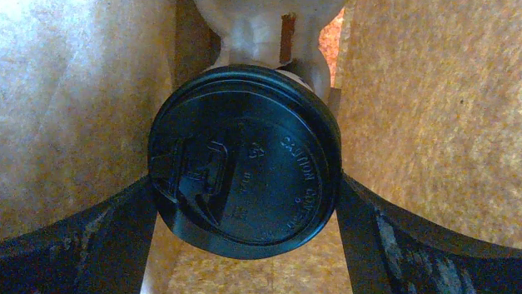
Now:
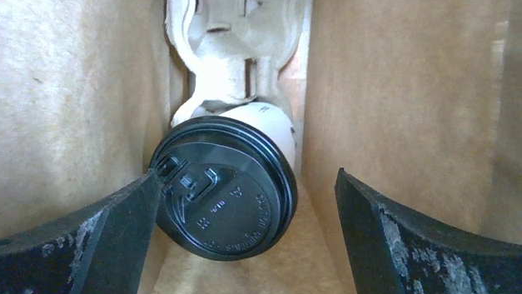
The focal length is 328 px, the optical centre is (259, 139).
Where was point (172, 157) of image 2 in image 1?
moved
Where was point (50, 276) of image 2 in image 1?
on the gripper
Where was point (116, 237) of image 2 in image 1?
on the gripper
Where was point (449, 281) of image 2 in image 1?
on the gripper
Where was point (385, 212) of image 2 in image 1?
on the gripper
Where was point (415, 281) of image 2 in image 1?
on the gripper
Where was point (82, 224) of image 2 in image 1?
on the gripper
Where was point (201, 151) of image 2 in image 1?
moved
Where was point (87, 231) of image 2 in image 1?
on the gripper
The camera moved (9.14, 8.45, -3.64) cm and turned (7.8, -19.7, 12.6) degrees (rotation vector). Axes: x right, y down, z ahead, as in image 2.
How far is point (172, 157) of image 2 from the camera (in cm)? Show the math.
Same point in image 1: it moved, so can't triangulate
Depth: about 15.8 cm
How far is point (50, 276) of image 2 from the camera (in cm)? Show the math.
Same point in image 1: it moves with the camera, so can't triangulate
Depth: about 7.3 cm
